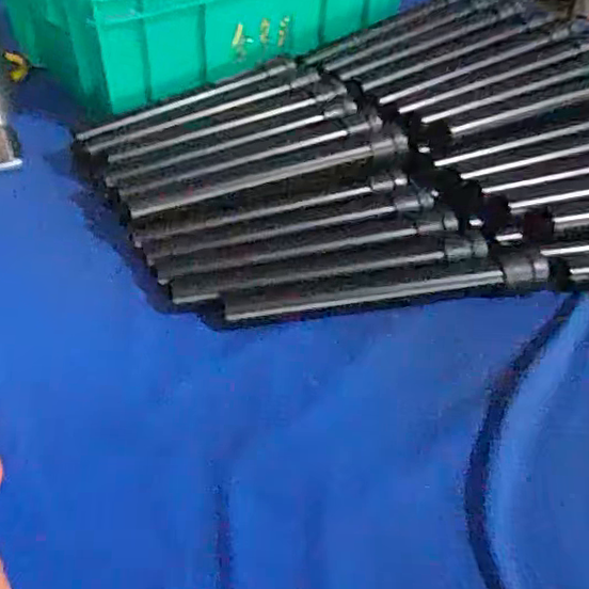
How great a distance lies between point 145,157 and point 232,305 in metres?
0.18

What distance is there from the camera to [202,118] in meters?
0.60

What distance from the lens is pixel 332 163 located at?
558 mm

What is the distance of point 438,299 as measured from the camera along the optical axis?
1.621ft

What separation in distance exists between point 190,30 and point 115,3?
8.5 centimetres

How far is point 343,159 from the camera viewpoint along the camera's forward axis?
56.1cm

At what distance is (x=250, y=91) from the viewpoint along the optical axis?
63.8 centimetres

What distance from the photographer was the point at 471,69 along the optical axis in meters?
0.65

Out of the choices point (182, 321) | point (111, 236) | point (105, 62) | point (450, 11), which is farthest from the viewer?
point (450, 11)

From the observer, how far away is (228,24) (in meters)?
0.66

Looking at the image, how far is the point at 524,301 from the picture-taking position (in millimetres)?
494

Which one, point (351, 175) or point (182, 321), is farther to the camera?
point (351, 175)

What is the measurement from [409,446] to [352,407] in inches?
1.74

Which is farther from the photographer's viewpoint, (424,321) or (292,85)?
(292,85)

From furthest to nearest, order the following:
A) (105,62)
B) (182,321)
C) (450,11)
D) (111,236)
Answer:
(450,11) → (105,62) → (111,236) → (182,321)

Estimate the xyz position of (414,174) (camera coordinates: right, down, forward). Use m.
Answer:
(0.105, -0.105, 0.570)

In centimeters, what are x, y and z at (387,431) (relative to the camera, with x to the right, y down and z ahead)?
(6.0, 8.8, 41.0)

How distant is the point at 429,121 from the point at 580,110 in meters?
0.14

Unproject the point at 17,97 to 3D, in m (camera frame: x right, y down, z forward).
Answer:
(-0.319, -0.226, 0.735)

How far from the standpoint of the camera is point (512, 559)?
1.153ft

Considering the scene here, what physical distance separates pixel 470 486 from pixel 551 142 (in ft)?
1.13

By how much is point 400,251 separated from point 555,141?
19.7 cm
